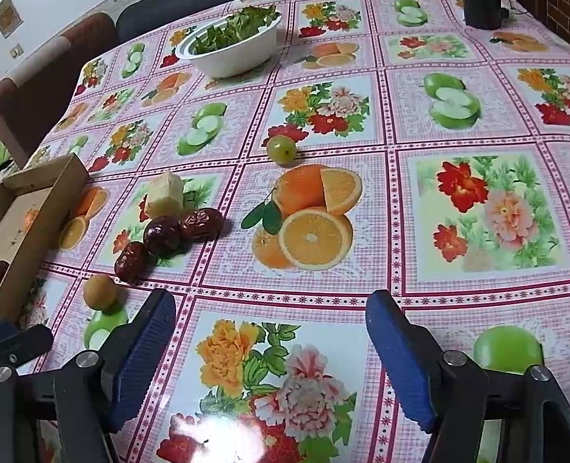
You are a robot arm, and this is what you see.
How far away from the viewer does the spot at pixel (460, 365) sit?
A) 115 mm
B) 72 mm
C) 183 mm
B
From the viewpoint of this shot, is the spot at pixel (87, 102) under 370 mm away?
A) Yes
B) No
B
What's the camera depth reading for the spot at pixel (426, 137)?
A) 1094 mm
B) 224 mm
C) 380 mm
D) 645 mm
B
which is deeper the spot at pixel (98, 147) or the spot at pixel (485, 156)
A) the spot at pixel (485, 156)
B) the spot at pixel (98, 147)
B
